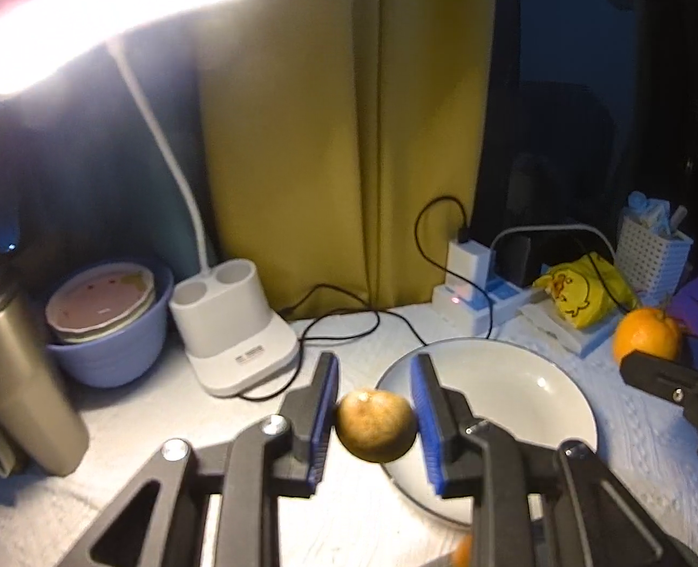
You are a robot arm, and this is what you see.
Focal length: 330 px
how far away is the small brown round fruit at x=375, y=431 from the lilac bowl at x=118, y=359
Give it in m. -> The actual distance between the lilac bowl at x=118, y=359 and the small brown round fruit at x=375, y=431 is close to 0.244 metres.
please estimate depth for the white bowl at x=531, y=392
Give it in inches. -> Along the camera's viewing axis, the white bowl at x=531, y=392 is 9.5 inches out.
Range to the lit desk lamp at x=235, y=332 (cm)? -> The distance between the lens and the lit desk lamp at x=235, y=332 is 29.5 centimetres.
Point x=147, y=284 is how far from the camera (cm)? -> Point x=147, y=284 is at a depth of 27.3 centimetres.
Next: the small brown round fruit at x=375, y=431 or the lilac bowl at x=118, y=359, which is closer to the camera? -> Between the small brown round fruit at x=375, y=431 and the lilac bowl at x=118, y=359, the one closer to the camera is the small brown round fruit.
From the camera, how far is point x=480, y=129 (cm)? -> The distance between the lens and point x=480, y=129 is 26.4 centimetres.
